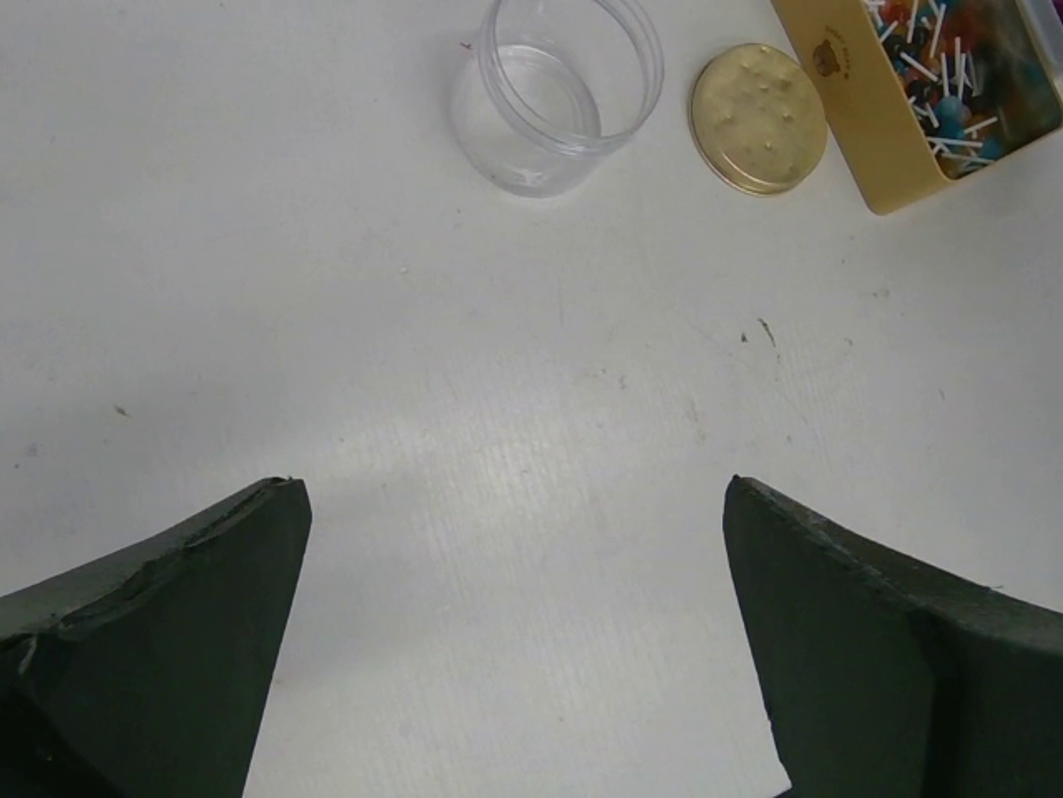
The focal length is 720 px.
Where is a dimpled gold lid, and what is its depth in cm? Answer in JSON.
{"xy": [758, 117], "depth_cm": 39.0}
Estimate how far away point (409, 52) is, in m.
0.34
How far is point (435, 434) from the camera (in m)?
0.33
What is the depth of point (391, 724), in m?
0.31
